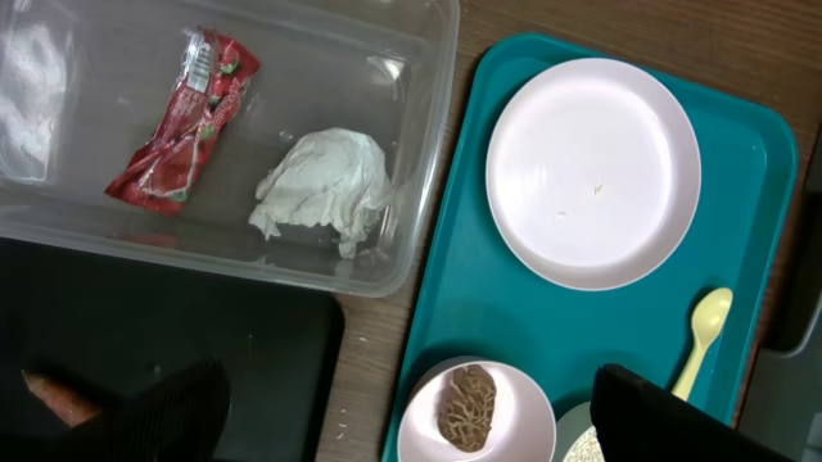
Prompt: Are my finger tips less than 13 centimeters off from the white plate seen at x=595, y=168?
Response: No.

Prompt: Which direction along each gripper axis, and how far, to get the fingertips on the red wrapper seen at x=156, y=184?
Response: Left 17.9 centimeters / down 2.5 centimeters / forward 20.3 centimeters.

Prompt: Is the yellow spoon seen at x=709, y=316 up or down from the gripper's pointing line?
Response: Down.

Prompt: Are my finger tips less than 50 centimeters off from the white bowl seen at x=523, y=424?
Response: Yes.

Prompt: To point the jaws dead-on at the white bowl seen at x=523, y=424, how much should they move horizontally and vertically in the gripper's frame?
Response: Right 9.0 centimeters / down 21.4 centimeters.

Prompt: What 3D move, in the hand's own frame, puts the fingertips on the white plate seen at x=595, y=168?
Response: Right 15.6 centimeters / down 3.5 centimeters / forward 27.2 centimeters.

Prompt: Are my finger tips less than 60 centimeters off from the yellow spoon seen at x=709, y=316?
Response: Yes.

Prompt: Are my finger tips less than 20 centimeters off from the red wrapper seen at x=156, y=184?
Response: No.

